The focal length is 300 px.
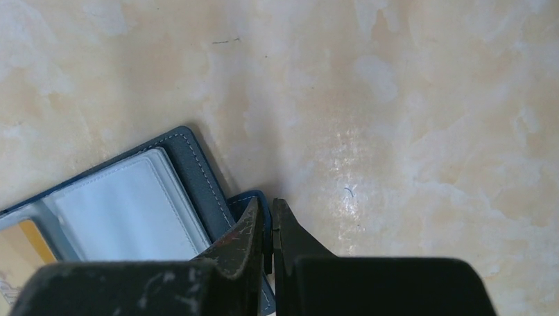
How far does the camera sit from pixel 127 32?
0.139 meters

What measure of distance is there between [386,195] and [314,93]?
0.064 metres

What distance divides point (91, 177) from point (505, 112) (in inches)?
8.18

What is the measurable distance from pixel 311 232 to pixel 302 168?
1.36 inches

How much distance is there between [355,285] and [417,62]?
0.459ft

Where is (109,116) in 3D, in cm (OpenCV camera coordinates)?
(-8.2, -2.0, 14.5)

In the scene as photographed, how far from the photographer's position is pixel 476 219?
0.158m

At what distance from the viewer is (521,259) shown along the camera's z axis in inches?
6.40

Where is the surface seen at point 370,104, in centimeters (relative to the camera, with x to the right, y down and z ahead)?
(4.4, -2.6, 14.7)

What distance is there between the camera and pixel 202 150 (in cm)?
14.7

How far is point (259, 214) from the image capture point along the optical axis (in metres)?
0.119

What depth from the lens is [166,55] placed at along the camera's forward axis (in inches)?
5.55

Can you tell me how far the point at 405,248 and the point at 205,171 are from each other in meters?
0.113

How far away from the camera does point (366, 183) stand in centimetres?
15.3

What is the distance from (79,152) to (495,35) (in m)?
0.210

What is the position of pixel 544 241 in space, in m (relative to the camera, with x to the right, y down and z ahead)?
(0.145, 0.046, 0.161)

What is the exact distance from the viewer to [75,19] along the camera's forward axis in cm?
13.7

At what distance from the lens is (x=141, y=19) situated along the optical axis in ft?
0.453
